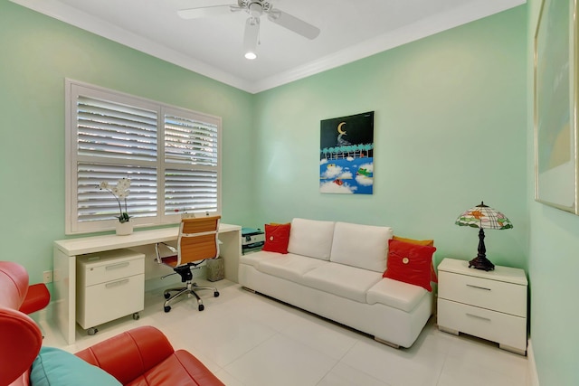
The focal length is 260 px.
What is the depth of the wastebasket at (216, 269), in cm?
368.2
